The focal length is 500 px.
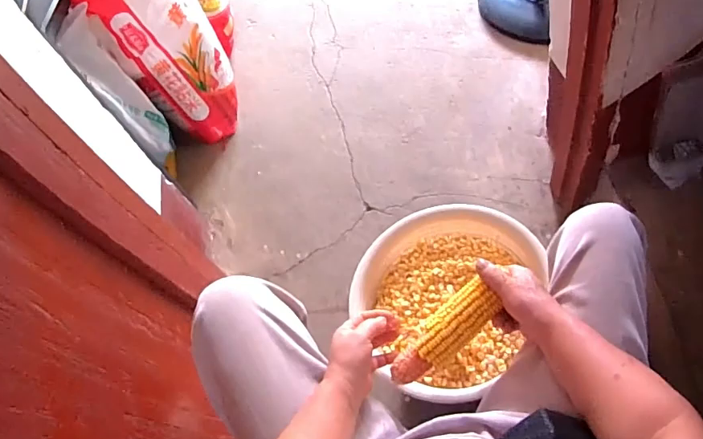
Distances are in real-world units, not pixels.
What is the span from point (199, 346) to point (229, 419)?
0.10 m

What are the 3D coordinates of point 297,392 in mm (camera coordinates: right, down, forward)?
(-59, 200, 543)

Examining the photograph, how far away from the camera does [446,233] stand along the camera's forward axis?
77.2 cm

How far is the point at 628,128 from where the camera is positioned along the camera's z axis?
784 mm

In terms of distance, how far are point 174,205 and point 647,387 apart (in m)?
0.96

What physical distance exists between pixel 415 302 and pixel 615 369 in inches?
13.57

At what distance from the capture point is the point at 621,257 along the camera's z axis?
0.51 metres

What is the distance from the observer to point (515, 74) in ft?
4.09

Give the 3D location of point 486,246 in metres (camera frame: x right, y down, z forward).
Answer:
(0.208, 0.043, 0.744)

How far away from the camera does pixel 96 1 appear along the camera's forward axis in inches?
35.06

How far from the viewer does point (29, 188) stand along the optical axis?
0.48m

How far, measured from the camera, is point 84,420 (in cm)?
46.8

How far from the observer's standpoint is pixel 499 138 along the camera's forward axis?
1172 mm

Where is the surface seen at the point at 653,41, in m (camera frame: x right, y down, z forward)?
(0.457, -0.252, 0.597)

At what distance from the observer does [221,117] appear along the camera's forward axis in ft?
4.27
